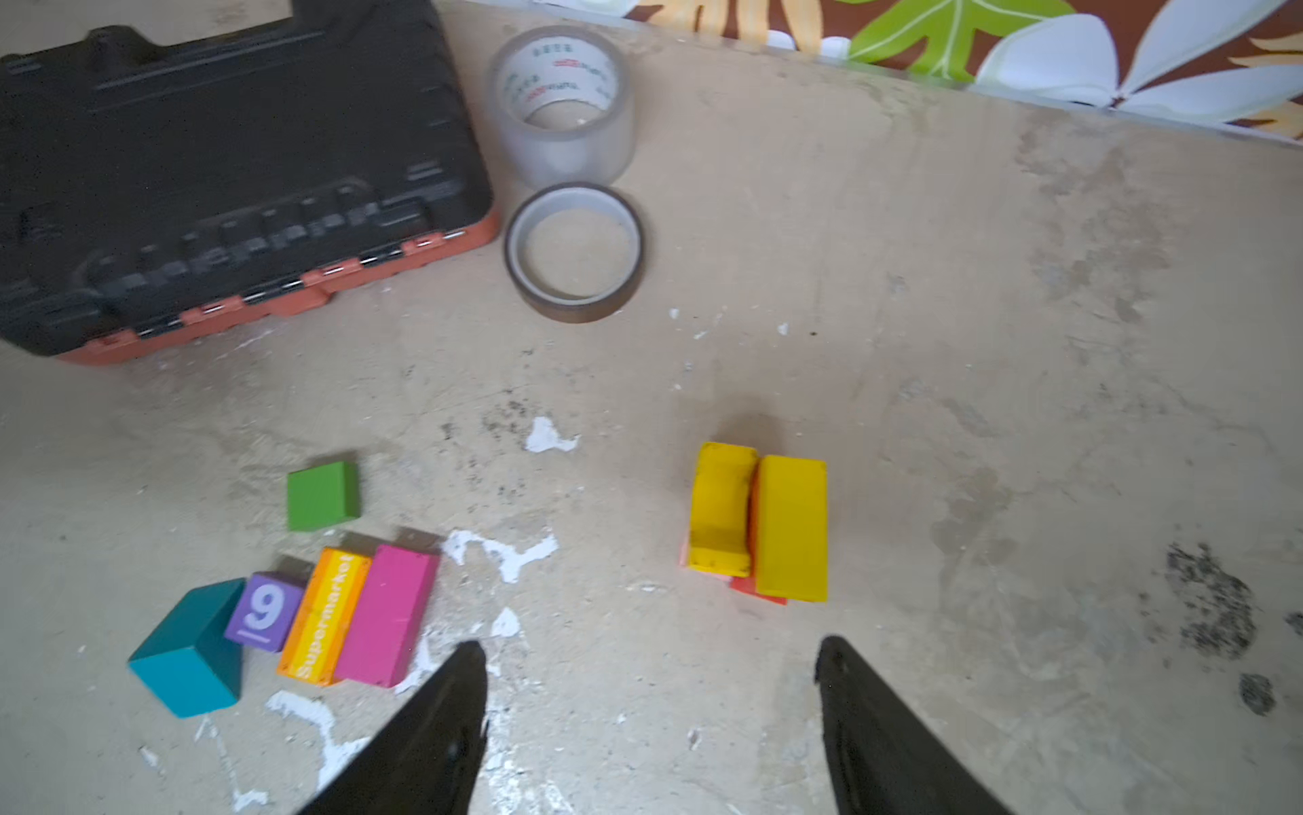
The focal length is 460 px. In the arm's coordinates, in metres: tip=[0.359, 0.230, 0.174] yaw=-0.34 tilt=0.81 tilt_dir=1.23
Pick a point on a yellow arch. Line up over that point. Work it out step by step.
Yellow arch: pixel (723, 509)
Going straight down, the gripper lands at: (645, 613)
Error right in the picture ≈ 0.040 m
Error up in the picture ≈ 0.048 m
Picture right, in the arm's axes = (cos(yaw), sin(yaw)) = (cos(-0.34), sin(-0.34)) = (0.943, -0.333)
Picture up, in the arm's axes = (-sin(yaw), cos(yaw)) = (0.333, 0.943)
Move = error right · picture right + error up · picture up = 0.040 · (0.943, -0.333) + 0.048 · (0.333, 0.943) = (0.054, 0.032) m
New position = tip + move = (0.359, 0.230) + (0.054, 0.032) = (0.413, 0.262) m
Length of the move = √(0.054² + 0.032²) = 0.063 m
Already lined up (within 0.02 m)? 0.063 ≥ 0.02, so no
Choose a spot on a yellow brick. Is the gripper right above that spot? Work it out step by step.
Yellow brick: pixel (789, 530)
Going straight down, the gripper lands at: (645, 613)
Error right in the picture ≈ 0.064 m
Error up in the picture ≈ 0.035 m
Picture right, in the arm's axes = (cos(yaw), sin(yaw)) = (cos(-0.34), sin(-0.34)) = (0.943, -0.333)
Picture up, in the arm's axes = (-sin(yaw), cos(yaw)) = (0.333, 0.943)
Move = error right · picture right + error up · picture up = 0.064 · (0.943, -0.333) + 0.035 · (0.333, 0.943) = (0.072, 0.012) m
New position = tip + move = (0.359, 0.230) + (0.072, 0.012) = (0.431, 0.242) m
Length of the move = √(0.072² + 0.012²) = 0.073 m
Lined up (within 0.02 m)? 0.073 ≥ 0.02, so no
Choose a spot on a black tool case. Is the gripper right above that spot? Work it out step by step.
Black tool case: pixel (211, 176)
Going straight down, the gripper lands at: (645, 613)
Error right in the picture ≈ -0.243 m
Error up in the picture ≈ 0.215 m
Picture right, in the arm's axes = (cos(yaw), sin(yaw)) = (cos(-0.34), sin(-0.34)) = (0.943, -0.333)
Picture up, in the arm's axes = (-sin(yaw), cos(yaw)) = (0.333, 0.943)
Move = error right · picture right + error up · picture up = -0.243 · (0.943, -0.333) + 0.215 · (0.333, 0.943) = (-0.158, 0.284) m
New position = tip + move = (0.359, 0.230) + (-0.158, 0.284) = (0.201, 0.514) m
Length of the move = √((-0.158)² + 0.284²) = 0.325 m
Lined up (within 0.02 m)? 0.325 ≥ 0.02, so no
